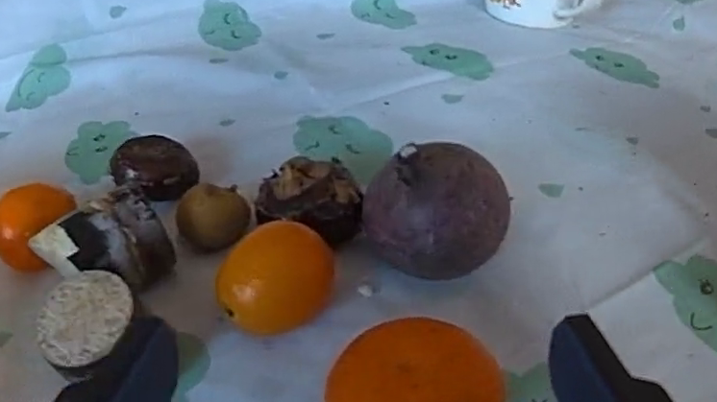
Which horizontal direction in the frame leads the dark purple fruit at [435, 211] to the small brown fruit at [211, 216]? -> left
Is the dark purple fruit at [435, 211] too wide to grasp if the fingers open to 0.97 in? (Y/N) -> Y
